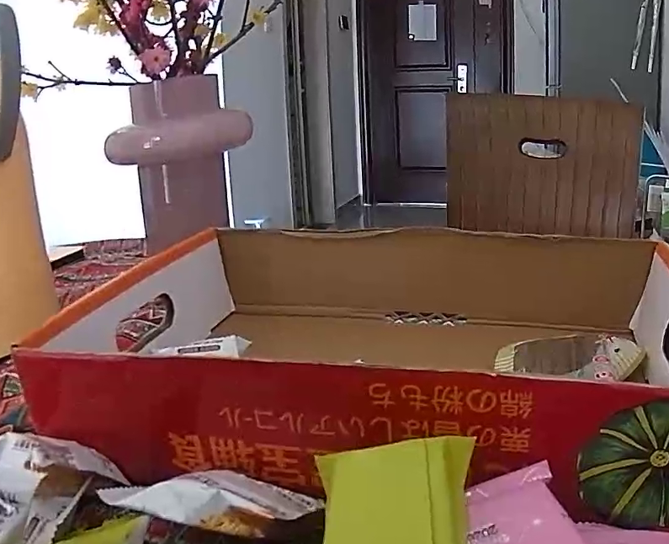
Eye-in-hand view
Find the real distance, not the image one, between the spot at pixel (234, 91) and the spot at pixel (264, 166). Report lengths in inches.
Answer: 19.4
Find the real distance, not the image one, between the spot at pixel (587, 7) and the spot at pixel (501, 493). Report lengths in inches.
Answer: 121.0
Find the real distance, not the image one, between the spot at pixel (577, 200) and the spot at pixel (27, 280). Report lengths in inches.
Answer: 39.4
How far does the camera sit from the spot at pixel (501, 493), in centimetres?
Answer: 18.5
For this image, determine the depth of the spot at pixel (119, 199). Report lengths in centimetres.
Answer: 285.5
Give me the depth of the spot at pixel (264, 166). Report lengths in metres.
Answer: 3.298
